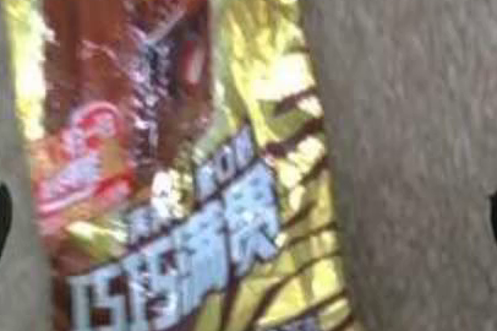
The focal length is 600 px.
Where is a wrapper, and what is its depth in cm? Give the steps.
Pixel: (171, 171)
Edges: (23, 136), (321, 103)
Apparent size = √((321 − 23)² + (136 − 103)²) = 300 px
True size ≈ 7.4 cm
Depth = focal length × true size / apparent size = 600 × 7.4 / 300 = 14.8 cm
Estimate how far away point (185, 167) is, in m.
0.143
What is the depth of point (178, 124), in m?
0.144
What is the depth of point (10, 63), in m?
0.163
